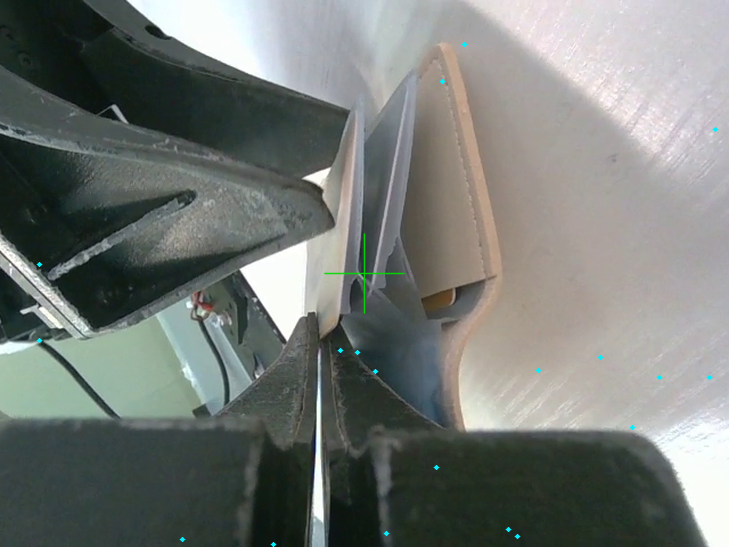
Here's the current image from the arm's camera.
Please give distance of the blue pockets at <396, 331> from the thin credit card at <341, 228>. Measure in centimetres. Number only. 3.5
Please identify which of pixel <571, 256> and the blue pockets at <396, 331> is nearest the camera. pixel <571, 256>
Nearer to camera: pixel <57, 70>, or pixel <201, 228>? pixel <201, 228>
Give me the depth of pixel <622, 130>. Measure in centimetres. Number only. 9.9
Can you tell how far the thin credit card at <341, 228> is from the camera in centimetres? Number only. 13.0
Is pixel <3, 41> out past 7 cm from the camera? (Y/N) Y.
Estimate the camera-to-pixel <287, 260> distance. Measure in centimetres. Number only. 26.8
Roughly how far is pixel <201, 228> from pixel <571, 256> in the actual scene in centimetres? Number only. 9.3
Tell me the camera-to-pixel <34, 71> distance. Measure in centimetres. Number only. 14.5
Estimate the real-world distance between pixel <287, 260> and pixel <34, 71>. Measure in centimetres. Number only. 14.8
